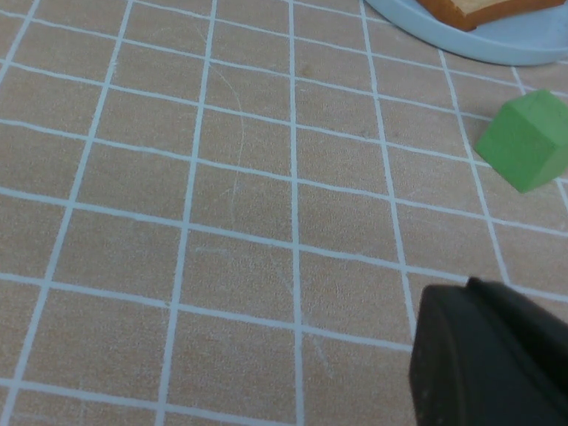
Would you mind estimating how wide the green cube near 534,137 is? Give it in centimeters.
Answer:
Probably around 4.6 centimeters.
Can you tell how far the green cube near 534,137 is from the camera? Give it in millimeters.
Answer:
It's about 324 millimeters away.
